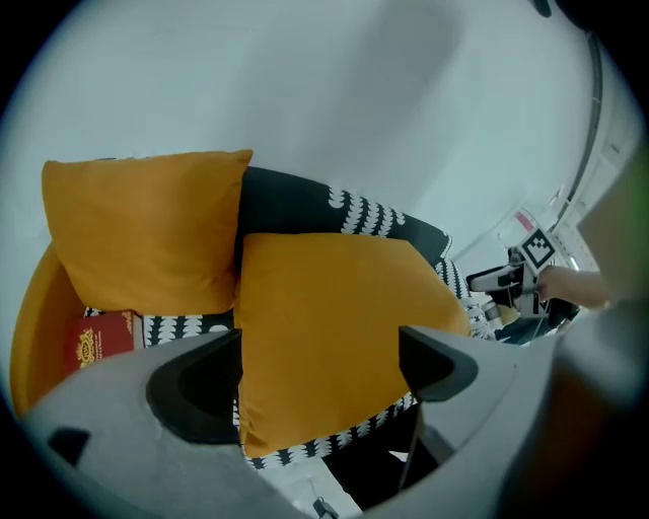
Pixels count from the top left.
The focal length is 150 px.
[request] Find the depth of the spot at (366,245).
[reply] Somewhere near 365 mm.
[request] Does the spot at (276,293) lie farther from the camera than the spot at (254,327)?
[reply] yep
[request] Please compare the spot at (219,229) and the spot at (379,178) and say which is nearer to the camera.
[reply] The spot at (219,229), I think.
